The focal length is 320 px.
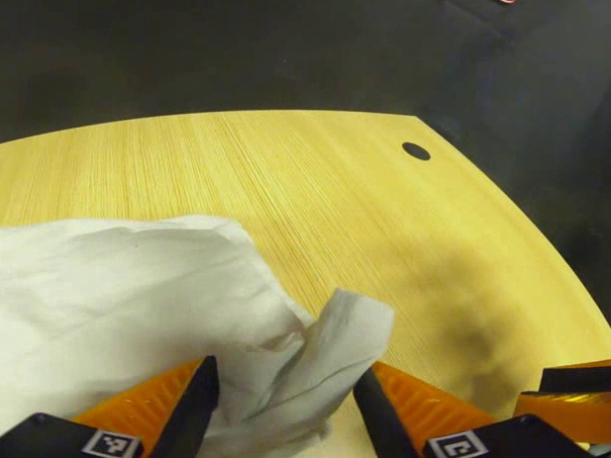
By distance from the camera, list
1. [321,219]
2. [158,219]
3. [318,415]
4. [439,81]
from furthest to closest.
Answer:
1. [439,81]
2. [321,219]
3. [158,219]
4. [318,415]

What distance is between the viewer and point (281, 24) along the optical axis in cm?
29.1

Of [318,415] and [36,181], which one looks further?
[36,181]

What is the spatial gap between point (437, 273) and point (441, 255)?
2.7 cm

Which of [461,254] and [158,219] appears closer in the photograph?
[158,219]

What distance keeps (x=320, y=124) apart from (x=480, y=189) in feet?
0.85

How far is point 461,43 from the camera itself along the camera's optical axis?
37.6cm

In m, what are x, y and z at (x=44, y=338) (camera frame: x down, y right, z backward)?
(0.082, -0.170, -0.142)

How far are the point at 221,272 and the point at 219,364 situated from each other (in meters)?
0.07

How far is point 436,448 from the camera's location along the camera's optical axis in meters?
0.07

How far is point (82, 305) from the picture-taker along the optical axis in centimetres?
16.9

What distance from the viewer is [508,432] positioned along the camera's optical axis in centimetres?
6.7

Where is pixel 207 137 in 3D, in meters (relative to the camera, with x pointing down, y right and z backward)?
(-0.115, -0.108, -0.326)

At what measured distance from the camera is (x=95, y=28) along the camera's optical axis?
0.682ft

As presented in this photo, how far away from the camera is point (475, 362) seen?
0.23 m

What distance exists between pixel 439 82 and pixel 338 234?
379mm

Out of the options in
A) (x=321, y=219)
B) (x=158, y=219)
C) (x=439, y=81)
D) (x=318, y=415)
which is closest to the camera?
(x=318, y=415)

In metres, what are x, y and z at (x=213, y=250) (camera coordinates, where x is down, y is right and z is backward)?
(0.018, -0.065, -0.218)

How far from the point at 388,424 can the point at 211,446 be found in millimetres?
100

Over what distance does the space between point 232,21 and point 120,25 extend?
0.403ft

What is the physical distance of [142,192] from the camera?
252 mm

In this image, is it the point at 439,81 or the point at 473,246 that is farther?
the point at 439,81

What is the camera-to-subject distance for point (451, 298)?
26.5 cm
